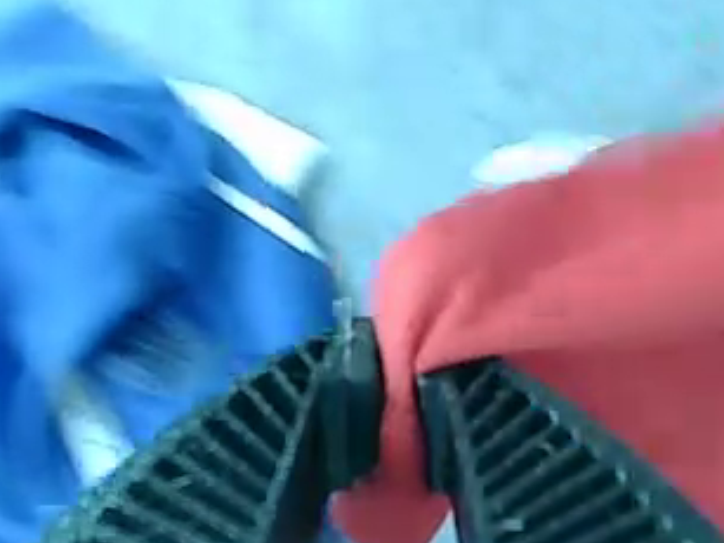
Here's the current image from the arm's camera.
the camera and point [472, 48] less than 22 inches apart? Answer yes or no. yes
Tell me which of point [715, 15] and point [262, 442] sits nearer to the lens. point [262, 442]
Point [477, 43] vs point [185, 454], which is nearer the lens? point [185, 454]
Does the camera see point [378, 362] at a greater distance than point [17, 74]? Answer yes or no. no
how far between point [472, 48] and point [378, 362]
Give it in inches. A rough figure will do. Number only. 10
